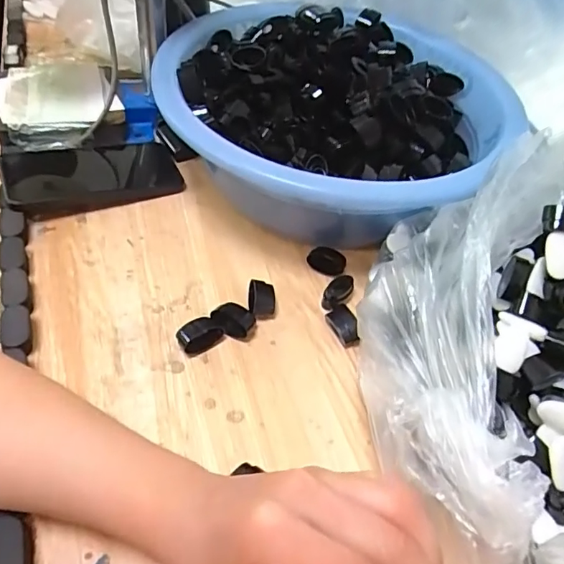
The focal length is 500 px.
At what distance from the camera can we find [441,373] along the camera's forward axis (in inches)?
10.97

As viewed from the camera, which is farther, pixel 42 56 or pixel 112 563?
pixel 42 56

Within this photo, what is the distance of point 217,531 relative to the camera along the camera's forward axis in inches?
8.06

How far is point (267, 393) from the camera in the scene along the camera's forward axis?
37.0 cm

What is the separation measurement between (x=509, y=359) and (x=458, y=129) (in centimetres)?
30.9

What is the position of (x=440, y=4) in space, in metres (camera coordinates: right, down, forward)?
(0.199, -0.348, 0.616)

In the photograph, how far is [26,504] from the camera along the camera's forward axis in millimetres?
257

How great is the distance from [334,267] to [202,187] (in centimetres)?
17.4

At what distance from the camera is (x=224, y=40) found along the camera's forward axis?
1.814ft

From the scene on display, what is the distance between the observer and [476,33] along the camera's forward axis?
1.868ft

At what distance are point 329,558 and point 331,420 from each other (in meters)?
0.176

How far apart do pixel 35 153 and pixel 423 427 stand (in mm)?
447

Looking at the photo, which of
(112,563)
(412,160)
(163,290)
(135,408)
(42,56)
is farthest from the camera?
(42,56)

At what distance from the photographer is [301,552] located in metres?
0.183

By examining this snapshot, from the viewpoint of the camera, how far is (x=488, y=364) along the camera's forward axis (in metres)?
0.271

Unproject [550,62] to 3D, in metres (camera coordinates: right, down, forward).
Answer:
(0.297, -0.242, 0.544)

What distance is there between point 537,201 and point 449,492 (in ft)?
0.764

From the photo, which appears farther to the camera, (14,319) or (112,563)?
(14,319)

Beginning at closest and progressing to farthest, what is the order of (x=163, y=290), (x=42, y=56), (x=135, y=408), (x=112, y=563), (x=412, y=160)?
(x=112, y=563) → (x=135, y=408) → (x=163, y=290) → (x=412, y=160) → (x=42, y=56)

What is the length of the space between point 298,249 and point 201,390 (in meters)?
0.171

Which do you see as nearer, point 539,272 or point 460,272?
point 460,272

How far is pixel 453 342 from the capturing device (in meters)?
0.281

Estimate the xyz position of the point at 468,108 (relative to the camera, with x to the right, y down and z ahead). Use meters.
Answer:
(0.208, -0.194, 0.552)
